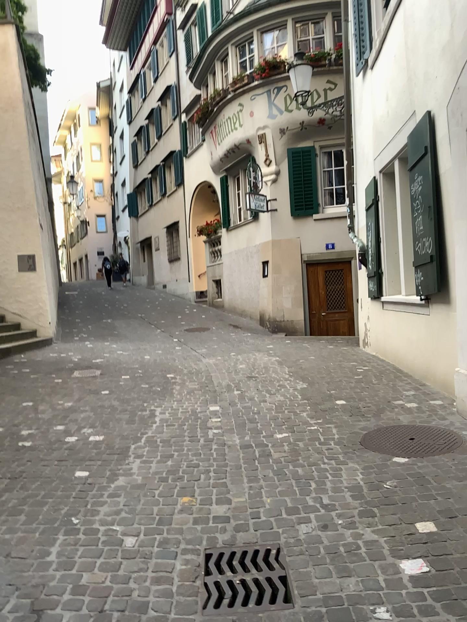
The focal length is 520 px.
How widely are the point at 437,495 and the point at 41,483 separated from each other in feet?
7.68

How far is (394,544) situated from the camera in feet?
7.89

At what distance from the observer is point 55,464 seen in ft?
11.6

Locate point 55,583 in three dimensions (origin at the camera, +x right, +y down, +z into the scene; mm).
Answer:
(-746, 1181, 2191)

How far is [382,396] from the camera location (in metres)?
4.92

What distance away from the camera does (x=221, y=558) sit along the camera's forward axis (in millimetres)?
2396

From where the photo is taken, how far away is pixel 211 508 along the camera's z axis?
9.47 ft

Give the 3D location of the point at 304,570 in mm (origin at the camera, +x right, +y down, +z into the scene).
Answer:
(311, 1162, 2254)

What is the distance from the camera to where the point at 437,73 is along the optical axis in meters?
4.33

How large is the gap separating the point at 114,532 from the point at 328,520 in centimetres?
110

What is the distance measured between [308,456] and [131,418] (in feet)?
5.74

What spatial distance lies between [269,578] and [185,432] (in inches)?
79.3

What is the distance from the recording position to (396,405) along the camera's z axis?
4.59 metres

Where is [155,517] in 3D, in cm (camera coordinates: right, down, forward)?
(-41, 114, 277)

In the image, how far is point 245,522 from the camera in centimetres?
272

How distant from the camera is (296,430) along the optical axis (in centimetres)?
414
